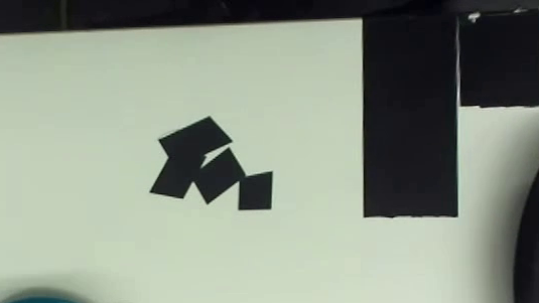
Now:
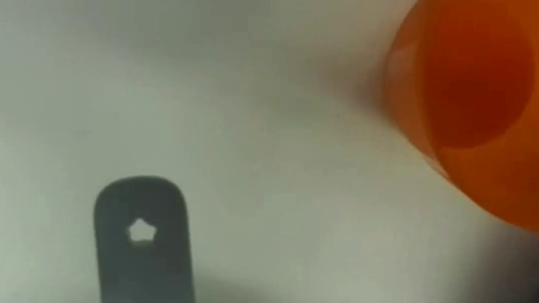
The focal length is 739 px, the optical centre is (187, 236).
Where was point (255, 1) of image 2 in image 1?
out of view
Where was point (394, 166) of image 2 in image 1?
out of view
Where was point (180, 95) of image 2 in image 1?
out of view
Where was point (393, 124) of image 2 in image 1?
out of view
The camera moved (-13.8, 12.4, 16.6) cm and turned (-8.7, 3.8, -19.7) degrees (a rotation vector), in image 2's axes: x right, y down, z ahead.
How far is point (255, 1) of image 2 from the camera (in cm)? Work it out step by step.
In image 1: out of view, so can't triangulate
Depth by eye ≈ 24.5 cm
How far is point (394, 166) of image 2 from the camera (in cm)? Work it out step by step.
In image 1: out of view, so can't triangulate
Depth by eye ≈ 25.4 cm
